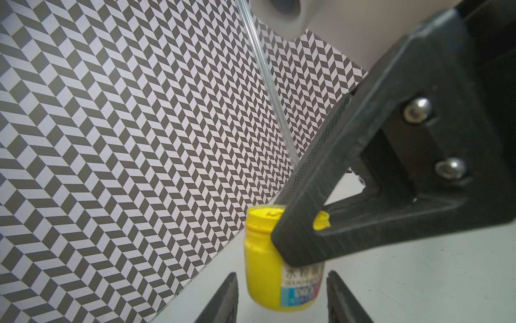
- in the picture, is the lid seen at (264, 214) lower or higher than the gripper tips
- Higher.
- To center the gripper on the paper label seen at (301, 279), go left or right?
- Right.
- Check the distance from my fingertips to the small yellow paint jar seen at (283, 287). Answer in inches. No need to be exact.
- Roughly 1 in.
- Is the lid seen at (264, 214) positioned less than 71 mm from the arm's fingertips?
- Yes.
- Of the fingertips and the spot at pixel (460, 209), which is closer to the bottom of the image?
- The fingertips.
